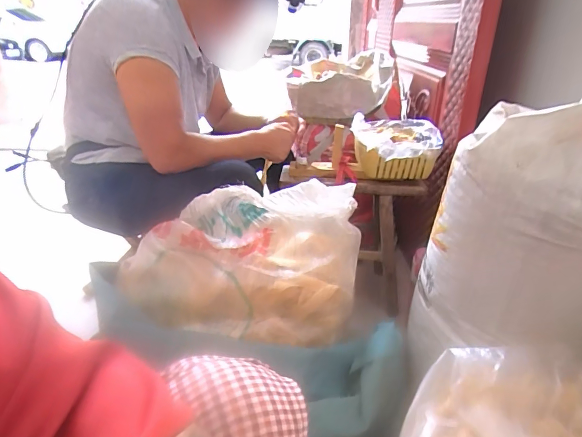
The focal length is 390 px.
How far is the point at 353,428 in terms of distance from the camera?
23.48 inches

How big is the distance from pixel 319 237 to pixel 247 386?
1.504ft

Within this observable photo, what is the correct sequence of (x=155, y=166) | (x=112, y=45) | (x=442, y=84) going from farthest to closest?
(x=442, y=84)
(x=155, y=166)
(x=112, y=45)

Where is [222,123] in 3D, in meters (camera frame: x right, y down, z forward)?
(-0.205, -0.283, 1.166)

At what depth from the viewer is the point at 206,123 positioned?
3.904ft

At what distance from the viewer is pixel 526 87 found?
3.155ft

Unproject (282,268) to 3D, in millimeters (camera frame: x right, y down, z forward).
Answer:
(-15, 84, 662)

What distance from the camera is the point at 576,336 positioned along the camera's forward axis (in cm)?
50.4

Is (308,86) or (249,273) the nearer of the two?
(249,273)

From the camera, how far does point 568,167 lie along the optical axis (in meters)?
0.46

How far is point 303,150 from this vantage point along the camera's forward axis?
1.22 m

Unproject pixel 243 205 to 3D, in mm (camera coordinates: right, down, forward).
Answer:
(-81, -22, 661)

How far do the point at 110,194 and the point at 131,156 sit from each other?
0.340ft

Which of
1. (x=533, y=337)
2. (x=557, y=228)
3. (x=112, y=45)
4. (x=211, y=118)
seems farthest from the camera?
(x=211, y=118)

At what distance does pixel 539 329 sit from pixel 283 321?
373 mm

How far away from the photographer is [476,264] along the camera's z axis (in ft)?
1.80

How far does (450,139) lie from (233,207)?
1.950ft

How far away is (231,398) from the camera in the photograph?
272 millimetres

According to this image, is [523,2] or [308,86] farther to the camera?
[308,86]

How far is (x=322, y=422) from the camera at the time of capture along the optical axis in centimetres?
60.3

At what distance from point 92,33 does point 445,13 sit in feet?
2.64

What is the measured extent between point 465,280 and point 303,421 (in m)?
0.39
